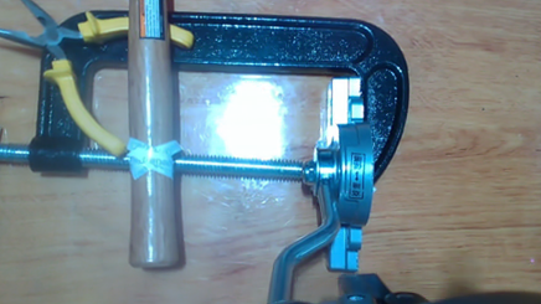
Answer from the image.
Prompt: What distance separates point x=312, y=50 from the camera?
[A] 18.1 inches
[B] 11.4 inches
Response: [A] 18.1 inches

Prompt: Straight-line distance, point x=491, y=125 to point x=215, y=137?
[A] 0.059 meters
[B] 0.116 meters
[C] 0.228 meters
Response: [C] 0.228 meters

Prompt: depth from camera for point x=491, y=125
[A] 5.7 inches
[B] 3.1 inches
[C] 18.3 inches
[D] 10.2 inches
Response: [C] 18.3 inches

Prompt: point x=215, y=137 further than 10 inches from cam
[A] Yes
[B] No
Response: [A] Yes

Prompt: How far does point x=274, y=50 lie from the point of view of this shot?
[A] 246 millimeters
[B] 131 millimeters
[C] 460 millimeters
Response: [C] 460 millimeters

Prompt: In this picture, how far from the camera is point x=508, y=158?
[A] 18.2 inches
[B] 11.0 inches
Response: [A] 18.2 inches

